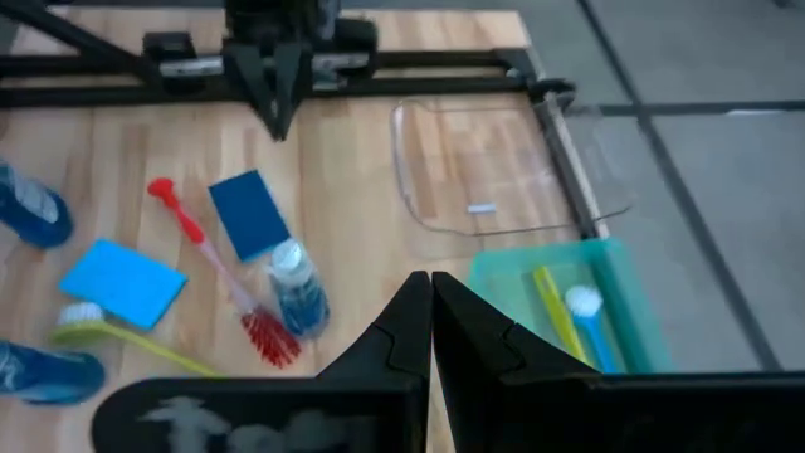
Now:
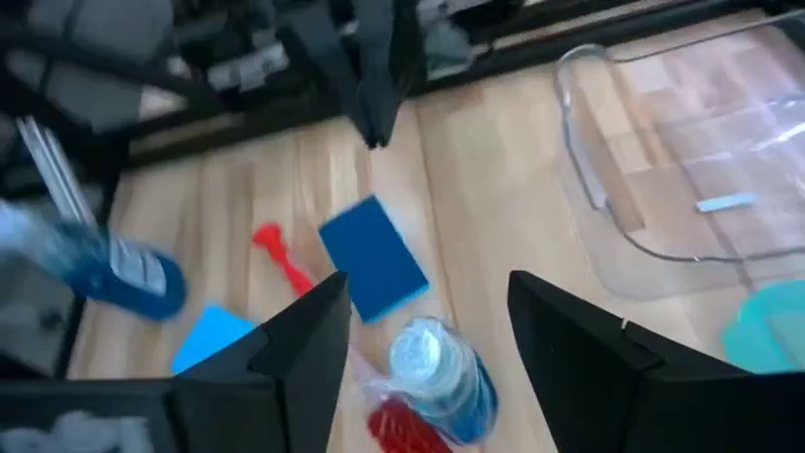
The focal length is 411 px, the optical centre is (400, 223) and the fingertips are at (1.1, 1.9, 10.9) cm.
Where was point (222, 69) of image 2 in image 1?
[171, 64]
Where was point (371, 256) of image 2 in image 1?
[250, 213]
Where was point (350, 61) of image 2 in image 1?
[268, 84]
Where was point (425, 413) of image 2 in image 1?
[287, 298]
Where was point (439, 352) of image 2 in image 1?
[300, 257]
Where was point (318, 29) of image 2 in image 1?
[254, 63]
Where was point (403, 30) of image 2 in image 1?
[303, 74]
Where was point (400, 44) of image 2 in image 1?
[303, 83]
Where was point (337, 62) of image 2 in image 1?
[261, 85]
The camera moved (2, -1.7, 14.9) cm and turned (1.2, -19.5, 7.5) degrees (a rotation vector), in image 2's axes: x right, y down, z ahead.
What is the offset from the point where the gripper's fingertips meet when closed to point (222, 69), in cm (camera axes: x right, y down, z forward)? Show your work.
In image 1: (171, 64)
Lens distortion: small
Without the rotation = (171, 64) rotated by (-1.2, 19.5, -7.5) degrees = (316, 111)
Parallax in x = 316 − 222 = 94 px
Pixels from centre = 316 − 400 = -84 px
Depth = (focal length × move right − pixels from centre × move ahead) ÷ parallax = (411 × 2 − (-84) × 14.9) ÷ 94 = (822 − (-1251.6)) ÷ 94 = 2073.6 ÷ 94 = 22.1 cm
Right of the camera ≈ -9.7 cm
Down from the camera ≈ -8.3 cm
From the fingertips = (right, down, depth) − fingertips = (-9.7, -8.3, 22.1) − (1.1, 1.9, 10.9) = (-10.8, -10.2, 11.2) cm
Between the fingers? no
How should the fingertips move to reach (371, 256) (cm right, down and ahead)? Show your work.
In image 1: (250, 213)
Lens distortion: small
Without the rotation = (250, 213) rotated by (-1.2, 19.5, -7.5) degrees = (396, 232)
Parallax in x = 396 − 371 = 25 px
Pixels from centre = 396 − 400 = -4 px
Depth = (focal length × move right − pixels from centre × move ahead) ÷ parallax = (411 × 2 − (-4) × 14.9) ÷ 25 = (822 − (-59.6)) ÷ 25 = 881.6 ÷ 25 = 35.3 cm
Right of the camera = (x − centre x) × depth ÷ focal length = (371 − 400) × 35.3 ÷ 411 = -2.5 cm
Down from the camera = (y − centre y) × depth ÷ focal length = (256 − 223) × 35.3 ÷ 411 = 2.8 cm
From the fingertips = (right, down, depth) − fingertips = (-2.5, 2.8, 35.3) − (1.1, 1.9, 10.9) = (-3.6, 0.9, 24.4) cm
Between the fingers? no
